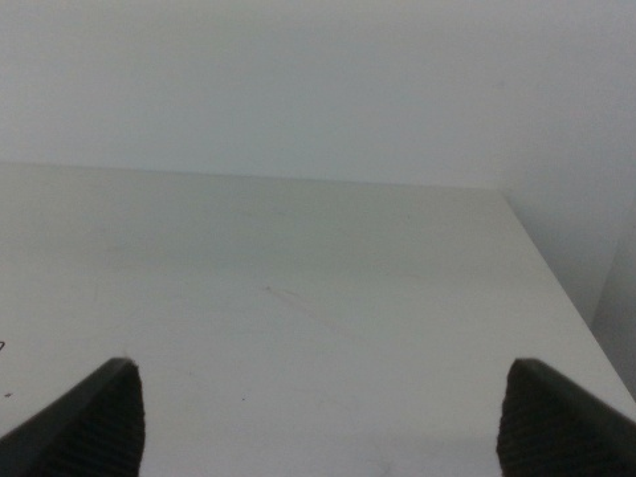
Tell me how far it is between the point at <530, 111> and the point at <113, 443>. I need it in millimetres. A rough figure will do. 606
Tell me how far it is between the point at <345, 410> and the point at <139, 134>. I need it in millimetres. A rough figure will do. 405
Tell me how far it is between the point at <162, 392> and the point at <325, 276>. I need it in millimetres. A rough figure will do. 171
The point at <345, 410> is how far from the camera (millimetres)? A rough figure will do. 345
